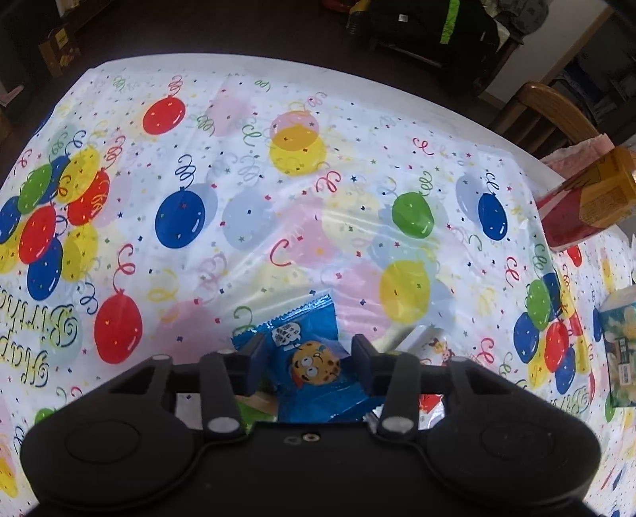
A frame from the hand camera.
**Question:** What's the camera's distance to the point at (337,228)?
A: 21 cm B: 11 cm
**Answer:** A

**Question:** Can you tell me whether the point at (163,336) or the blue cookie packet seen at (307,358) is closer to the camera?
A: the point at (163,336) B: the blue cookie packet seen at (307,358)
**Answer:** B

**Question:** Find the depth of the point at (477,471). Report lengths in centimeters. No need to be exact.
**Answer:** 4 cm

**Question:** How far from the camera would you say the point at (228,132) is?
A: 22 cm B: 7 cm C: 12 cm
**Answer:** A

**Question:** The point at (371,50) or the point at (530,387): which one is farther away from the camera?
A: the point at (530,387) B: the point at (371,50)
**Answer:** B

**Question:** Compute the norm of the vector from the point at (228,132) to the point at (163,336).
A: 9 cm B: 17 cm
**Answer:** B

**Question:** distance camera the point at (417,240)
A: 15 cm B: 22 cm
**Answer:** B

